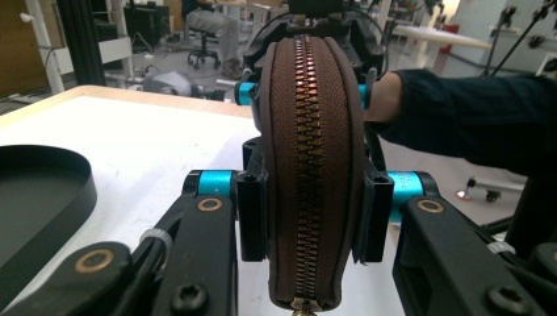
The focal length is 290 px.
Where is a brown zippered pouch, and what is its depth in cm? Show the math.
Location: (311, 125)
Edges: (268, 175), (361, 170)
Apparent size = √((361 − 268)² + (175 − 170)²) = 93 px
Real size ≈ 2.7 cm
Distance = focal length × real size ÷ apparent size = 290 × 2.7 ÷ 93 = 8.4 cm
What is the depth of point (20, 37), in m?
1.934
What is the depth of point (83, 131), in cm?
40.4
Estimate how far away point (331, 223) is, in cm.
8.4
